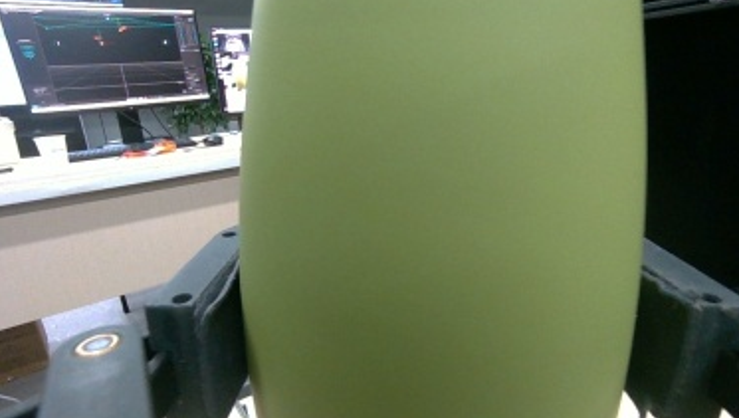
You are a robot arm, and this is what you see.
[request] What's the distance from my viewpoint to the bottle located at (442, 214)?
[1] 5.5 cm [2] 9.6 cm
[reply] [1] 5.5 cm
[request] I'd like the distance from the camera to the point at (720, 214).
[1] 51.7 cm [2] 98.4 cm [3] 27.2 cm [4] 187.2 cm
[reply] [2] 98.4 cm
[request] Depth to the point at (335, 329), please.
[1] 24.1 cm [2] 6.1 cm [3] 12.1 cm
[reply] [2] 6.1 cm
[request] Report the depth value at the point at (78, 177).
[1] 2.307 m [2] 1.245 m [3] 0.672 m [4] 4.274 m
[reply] [2] 1.245 m
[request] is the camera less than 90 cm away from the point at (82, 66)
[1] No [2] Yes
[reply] [1] No
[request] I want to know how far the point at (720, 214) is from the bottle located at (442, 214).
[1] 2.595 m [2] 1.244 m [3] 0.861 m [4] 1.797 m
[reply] [2] 1.244 m
